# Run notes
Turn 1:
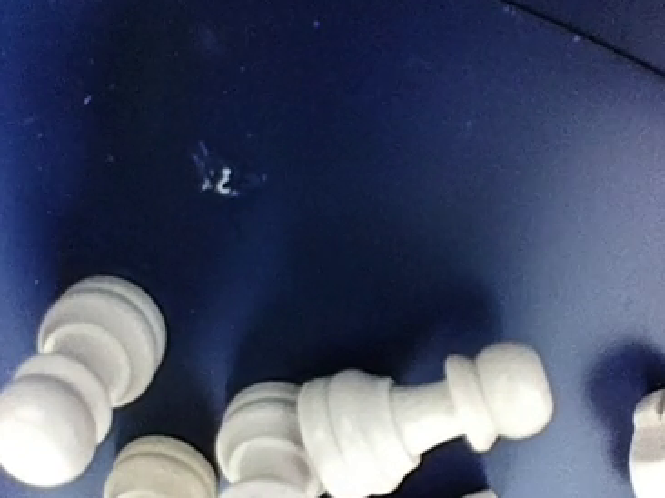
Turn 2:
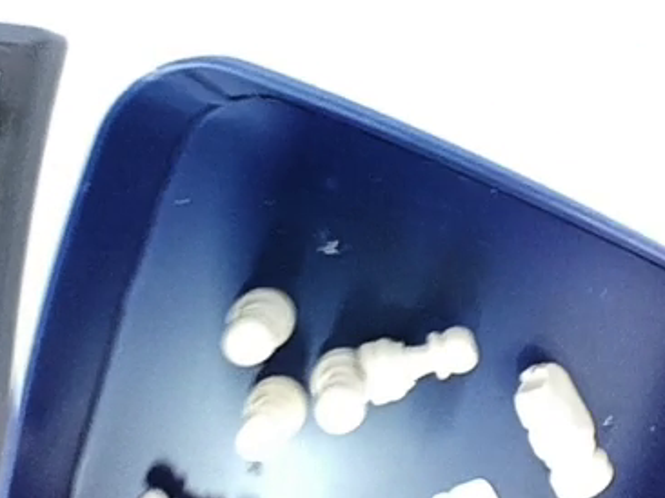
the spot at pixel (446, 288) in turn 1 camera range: 7.5 centimetres
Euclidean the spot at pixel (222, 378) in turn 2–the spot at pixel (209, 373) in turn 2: 0.4 centimetres
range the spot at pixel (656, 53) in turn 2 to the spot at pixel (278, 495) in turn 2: 16.4 centimetres
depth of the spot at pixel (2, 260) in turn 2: 15.6 centimetres
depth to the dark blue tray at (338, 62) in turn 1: 6.8 centimetres
